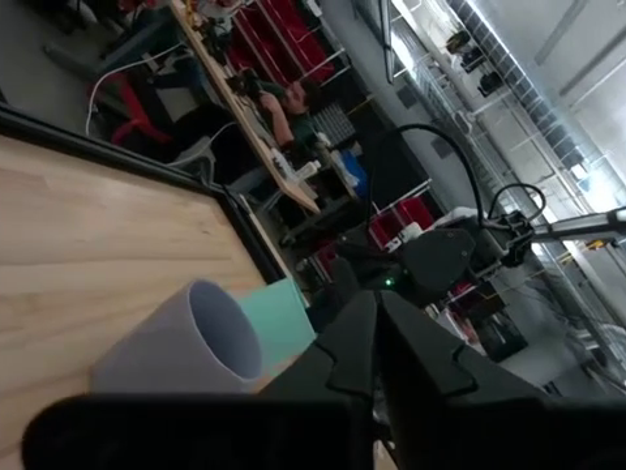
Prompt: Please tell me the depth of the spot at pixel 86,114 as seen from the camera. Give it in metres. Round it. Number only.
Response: 2.3

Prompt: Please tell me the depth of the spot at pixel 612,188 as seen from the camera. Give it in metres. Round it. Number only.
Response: 2.9

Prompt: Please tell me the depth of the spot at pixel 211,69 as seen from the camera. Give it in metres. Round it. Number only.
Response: 2.1

